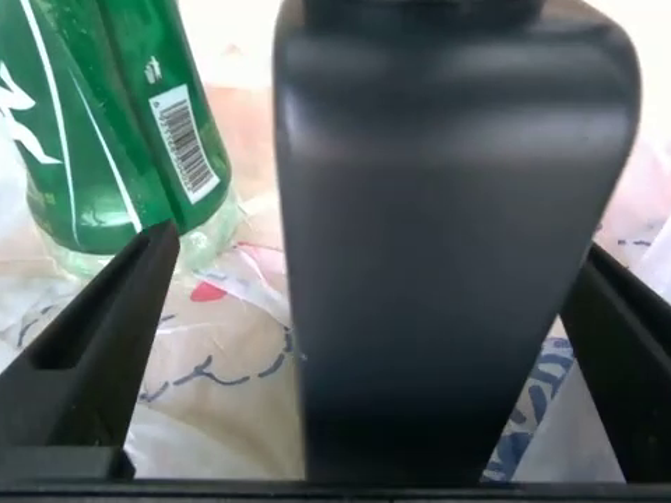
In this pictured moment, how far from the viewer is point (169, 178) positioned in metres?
0.149

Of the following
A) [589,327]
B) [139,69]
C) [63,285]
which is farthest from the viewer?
[63,285]

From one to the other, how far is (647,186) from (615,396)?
0.165m

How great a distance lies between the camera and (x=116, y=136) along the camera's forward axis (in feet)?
0.438

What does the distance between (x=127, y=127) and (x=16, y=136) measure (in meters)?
0.031

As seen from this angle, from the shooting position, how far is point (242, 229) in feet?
0.608

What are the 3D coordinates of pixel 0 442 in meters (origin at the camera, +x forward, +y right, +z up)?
(0.061, -0.045, -0.026)

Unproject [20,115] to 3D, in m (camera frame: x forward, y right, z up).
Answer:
(0.127, -0.088, 0.038)

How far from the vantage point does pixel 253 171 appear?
0.206 m

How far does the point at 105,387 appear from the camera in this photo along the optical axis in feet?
0.261

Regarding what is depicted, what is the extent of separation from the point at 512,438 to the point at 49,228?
0.506 feet

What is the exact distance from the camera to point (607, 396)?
0.093 meters

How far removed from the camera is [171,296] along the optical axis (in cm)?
16.0

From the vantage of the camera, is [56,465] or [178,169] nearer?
[56,465]

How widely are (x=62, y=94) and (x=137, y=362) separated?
3.07 inches

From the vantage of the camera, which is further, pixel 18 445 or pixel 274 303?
pixel 274 303

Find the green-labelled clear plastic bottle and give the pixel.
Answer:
[111, 132]

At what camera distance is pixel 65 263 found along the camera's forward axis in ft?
0.518
